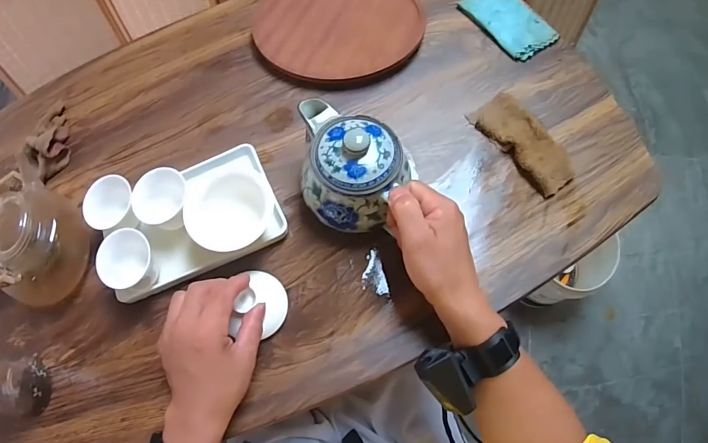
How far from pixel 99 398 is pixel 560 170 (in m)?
0.594

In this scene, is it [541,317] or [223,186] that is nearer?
[223,186]

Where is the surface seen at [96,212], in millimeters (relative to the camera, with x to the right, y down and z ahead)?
(-277, -3, 393)

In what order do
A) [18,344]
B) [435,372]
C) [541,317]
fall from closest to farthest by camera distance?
1. [435,372]
2. [18,344]
3. [541,317]

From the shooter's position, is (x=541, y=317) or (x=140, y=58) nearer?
(x=140, y=58)

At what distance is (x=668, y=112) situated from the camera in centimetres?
140.7

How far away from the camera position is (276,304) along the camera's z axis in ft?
1.341

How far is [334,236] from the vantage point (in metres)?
0.443

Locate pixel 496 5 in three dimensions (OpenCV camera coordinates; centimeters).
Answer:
(23.0, -33.3, 56.9)

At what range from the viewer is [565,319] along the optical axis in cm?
113.1

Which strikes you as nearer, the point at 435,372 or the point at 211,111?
the point at 435,372

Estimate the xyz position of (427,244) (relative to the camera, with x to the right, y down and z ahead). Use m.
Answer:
(0.060, 0.019, 0.342)

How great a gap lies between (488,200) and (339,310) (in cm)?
20.5

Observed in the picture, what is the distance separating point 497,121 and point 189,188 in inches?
14.49

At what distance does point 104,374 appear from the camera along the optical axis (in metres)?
0.383

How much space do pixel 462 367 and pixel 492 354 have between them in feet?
0.092

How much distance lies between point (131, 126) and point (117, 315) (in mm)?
260

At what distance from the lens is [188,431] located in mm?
306

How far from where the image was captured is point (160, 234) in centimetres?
43.8

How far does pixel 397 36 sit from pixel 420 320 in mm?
365

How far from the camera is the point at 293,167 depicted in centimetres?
47.2

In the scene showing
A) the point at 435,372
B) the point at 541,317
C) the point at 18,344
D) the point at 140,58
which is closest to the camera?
the point at 435,372

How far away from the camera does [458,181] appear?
0.467m
